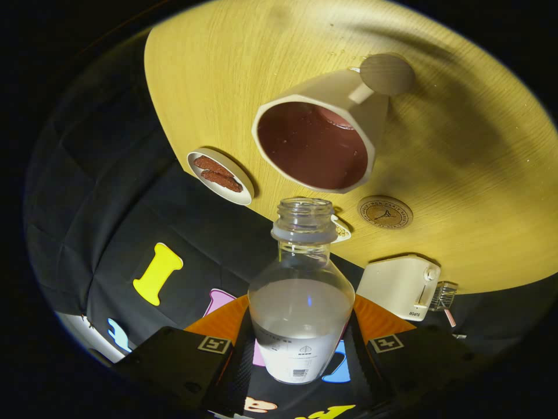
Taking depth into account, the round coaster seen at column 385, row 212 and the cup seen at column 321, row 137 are 0.194 m apart.
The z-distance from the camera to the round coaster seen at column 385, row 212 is 0.280 m.
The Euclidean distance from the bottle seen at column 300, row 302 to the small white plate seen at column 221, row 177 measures 0.442 m.
